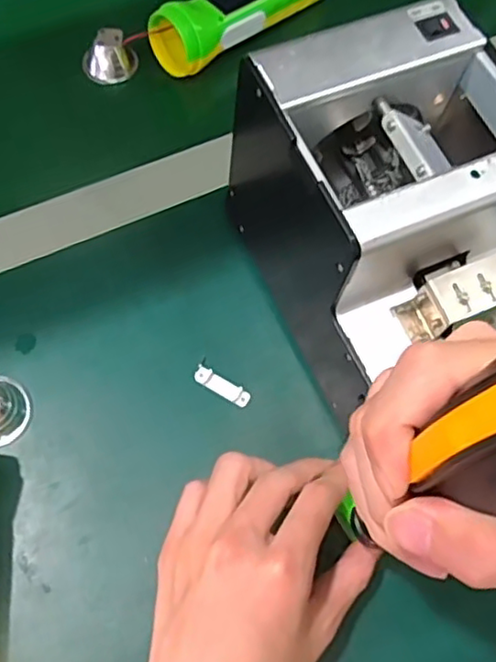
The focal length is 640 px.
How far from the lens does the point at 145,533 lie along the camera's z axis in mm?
368

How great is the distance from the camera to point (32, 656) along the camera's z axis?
334 millimetres

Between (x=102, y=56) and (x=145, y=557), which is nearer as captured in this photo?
(x=145, y=557)

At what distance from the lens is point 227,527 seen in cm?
30.8

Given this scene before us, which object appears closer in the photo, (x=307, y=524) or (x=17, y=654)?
(x=307, y=524)

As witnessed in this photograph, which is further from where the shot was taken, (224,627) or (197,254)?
(197,254)

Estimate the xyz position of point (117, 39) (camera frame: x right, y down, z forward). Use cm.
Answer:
(-10.2, -22.9, 50.5)

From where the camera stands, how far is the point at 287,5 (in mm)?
540

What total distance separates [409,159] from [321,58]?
68mm

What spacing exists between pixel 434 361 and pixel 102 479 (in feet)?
0.807

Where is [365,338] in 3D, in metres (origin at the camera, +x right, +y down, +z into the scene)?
(0.062, 0.004, 0.339)

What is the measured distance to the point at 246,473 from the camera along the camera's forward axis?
33.9cm

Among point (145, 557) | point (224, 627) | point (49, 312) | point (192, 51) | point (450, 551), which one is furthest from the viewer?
point (192, 51)

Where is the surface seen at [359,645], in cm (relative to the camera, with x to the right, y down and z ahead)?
(6.1, 17.2, 35.0)

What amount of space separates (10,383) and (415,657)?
0.281 m

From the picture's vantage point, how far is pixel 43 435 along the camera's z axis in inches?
15.16

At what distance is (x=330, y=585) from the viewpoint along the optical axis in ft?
1.069

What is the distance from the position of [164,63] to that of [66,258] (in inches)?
8.07

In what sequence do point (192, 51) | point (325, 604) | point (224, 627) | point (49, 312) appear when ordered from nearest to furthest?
point (224, 627), point (325, 604), point (49, 312), point (192, 51)

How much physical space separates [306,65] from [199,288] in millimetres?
160

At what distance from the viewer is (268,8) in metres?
0.528

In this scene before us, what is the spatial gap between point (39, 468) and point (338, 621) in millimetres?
189

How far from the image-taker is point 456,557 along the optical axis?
188 mm
